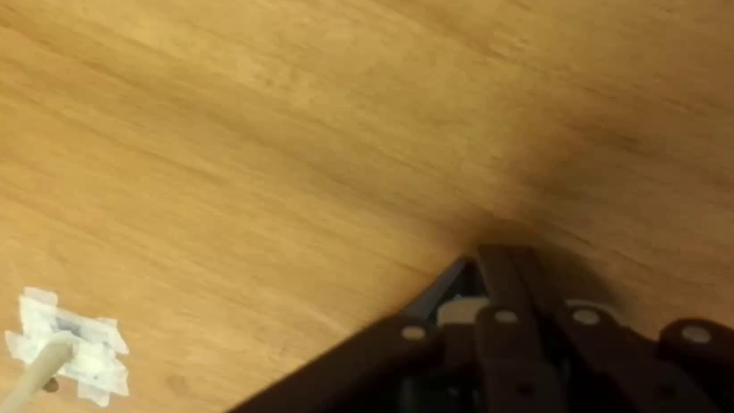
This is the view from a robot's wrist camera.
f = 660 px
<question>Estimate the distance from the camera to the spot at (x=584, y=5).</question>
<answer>roughly 154 mm</answer>
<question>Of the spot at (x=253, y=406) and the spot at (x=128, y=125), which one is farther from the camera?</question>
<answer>the spot at (x=128, y=125)</answer>
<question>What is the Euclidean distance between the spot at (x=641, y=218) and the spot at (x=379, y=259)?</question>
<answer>roughly 74 mm</answer>
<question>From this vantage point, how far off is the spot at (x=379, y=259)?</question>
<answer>roughly 196 mm</answer>
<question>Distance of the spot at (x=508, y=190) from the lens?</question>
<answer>roughly 178 mm</answer>
